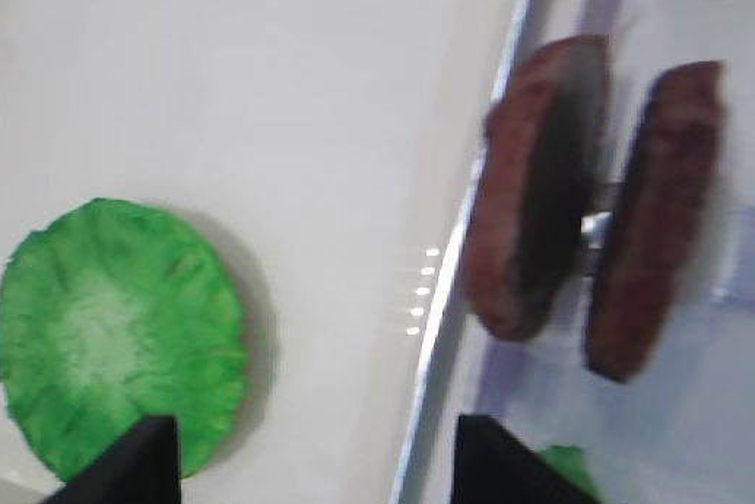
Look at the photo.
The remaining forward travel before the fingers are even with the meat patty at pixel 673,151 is 0.06m.
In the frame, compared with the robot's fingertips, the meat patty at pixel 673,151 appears higher.
